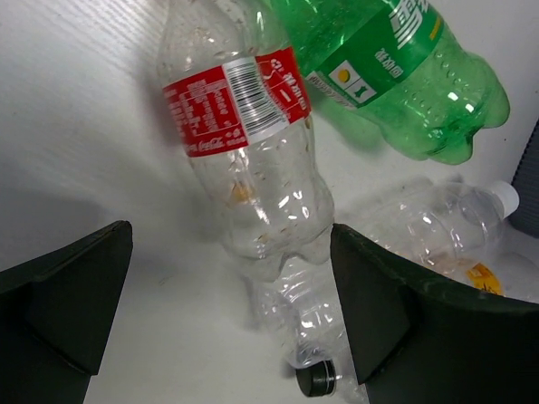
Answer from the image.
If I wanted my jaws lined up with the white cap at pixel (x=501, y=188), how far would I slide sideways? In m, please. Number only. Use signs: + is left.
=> -0.197
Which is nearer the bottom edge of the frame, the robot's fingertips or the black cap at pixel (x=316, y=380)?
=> the black cap at pixel (x=316, y=380)
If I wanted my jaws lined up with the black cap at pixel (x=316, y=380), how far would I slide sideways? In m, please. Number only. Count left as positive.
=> -0.060
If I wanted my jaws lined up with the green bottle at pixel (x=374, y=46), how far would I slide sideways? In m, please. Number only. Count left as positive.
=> -0.063
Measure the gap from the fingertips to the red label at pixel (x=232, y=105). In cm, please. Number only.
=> 5.2
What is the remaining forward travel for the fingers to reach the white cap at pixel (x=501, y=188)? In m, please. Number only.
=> 0.086
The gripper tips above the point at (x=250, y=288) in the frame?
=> yes
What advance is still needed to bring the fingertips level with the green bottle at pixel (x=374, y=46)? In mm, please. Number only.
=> 66
